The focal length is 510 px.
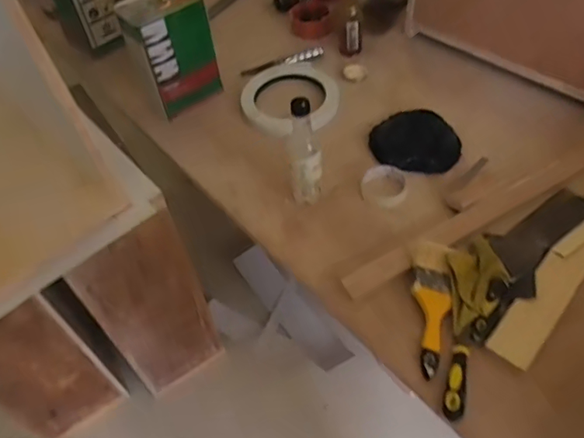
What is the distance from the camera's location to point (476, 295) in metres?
0.768

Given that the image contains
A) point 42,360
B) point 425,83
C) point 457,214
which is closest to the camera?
point 457,214

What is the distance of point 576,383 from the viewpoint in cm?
69.8

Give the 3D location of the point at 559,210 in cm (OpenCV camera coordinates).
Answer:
(45.7, -1.4, 87.8)

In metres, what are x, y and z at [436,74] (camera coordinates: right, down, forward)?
(0.313, -0.311, 1.112)

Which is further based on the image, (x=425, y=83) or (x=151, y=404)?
(x=151, y=404)

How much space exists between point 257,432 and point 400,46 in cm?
110.6

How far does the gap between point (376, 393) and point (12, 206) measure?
103.8 centimetres

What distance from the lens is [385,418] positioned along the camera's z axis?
141.0 cm

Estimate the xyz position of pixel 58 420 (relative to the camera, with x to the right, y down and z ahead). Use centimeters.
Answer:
(-63.0, 54.4, 138.9)

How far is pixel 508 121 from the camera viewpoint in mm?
986

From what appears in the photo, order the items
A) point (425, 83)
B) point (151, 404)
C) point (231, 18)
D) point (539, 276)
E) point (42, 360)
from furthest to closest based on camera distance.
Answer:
point (151, 404) → point (231, 18) → point (42, 360) → point (425, 83) → point (539, 276)

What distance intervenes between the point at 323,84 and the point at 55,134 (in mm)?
559

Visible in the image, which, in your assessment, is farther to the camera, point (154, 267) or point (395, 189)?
point (154, 267)

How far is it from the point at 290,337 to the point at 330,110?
2.519 ft

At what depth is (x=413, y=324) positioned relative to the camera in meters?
0.762

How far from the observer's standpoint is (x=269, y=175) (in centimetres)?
98.6

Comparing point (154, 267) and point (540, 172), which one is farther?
point (154, 267)

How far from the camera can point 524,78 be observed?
1.058 metres

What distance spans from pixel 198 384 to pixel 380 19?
1136 millimetres

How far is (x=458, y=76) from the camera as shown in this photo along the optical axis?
1.088 m

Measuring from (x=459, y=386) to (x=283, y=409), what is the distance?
2.964 feet

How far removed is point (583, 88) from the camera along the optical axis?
1.048 metres
